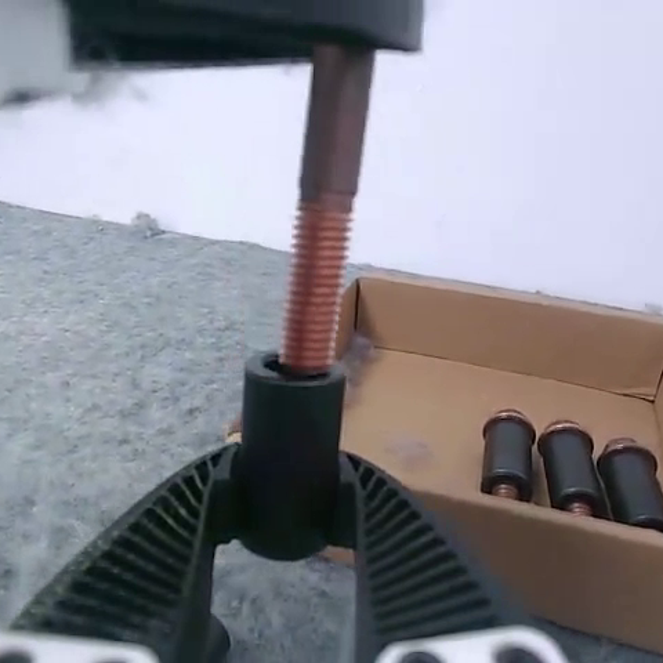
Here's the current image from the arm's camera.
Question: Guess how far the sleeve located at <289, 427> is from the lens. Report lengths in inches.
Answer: Somewhere near 4.2 inches.

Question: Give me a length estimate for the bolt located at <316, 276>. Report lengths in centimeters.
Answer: About 5.5 centimeters, I think.

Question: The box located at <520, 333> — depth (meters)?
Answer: I'd estimate 0.325 meters.

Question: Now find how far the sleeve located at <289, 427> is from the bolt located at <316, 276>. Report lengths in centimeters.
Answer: I'd say 2.7 centimeters.

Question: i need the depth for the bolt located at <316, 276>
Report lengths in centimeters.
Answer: Depth: 10.8 centimeters.

